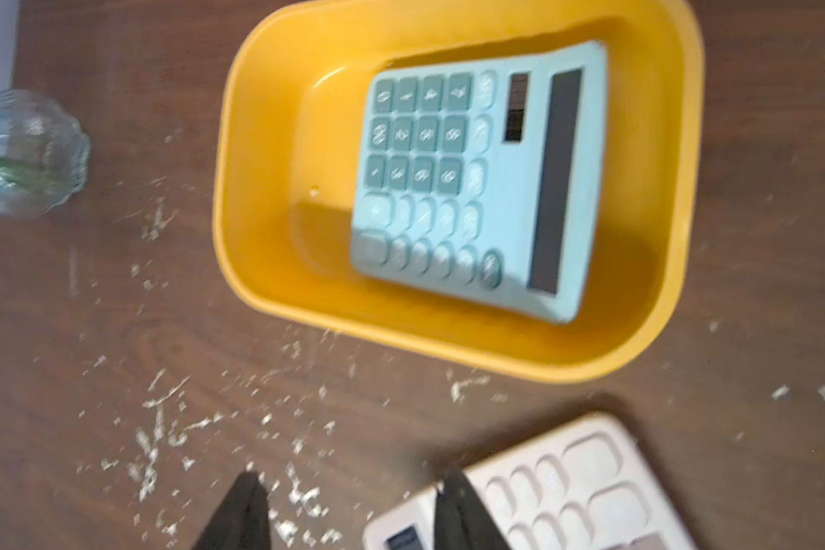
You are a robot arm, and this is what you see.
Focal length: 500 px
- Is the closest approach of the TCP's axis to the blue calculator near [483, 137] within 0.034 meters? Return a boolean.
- false
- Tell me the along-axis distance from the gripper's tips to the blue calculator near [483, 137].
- around 18.4 centimeters
